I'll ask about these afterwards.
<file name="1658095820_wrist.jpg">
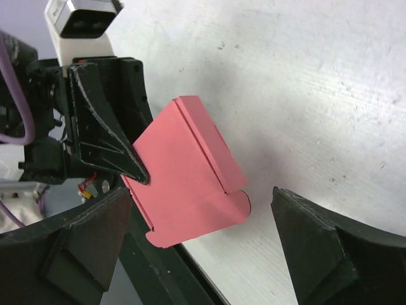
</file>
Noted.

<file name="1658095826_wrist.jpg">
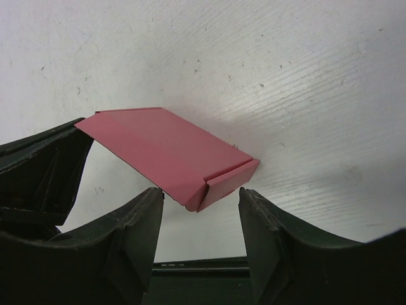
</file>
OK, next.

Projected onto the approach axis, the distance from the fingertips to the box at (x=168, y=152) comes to 1.3 inches.
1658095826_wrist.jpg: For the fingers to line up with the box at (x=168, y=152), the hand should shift 0.8 inches to the left.
